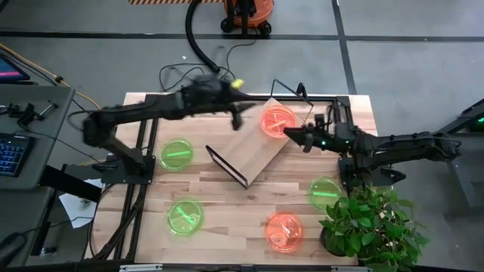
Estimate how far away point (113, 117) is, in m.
0.64
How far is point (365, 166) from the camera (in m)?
0.88
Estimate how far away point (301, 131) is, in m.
0.78
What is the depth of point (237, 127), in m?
0.73
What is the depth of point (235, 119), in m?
0.72
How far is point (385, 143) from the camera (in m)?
0.75
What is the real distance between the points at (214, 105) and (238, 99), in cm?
10.8
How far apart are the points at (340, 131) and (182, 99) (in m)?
0.47
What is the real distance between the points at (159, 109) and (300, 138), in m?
0.45
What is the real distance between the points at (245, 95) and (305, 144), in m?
0.25
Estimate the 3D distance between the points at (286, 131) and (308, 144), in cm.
10.6
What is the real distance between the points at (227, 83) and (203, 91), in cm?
9.2
